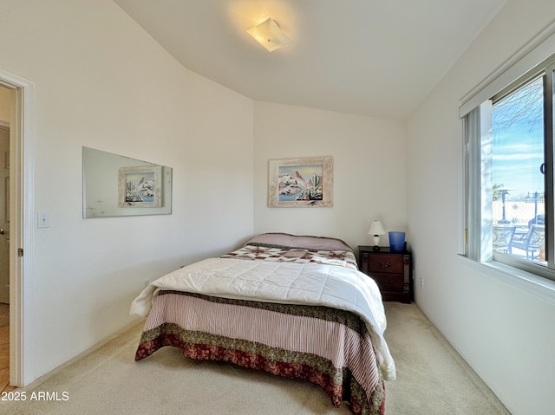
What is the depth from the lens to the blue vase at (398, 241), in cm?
301.0
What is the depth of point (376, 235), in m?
3.096
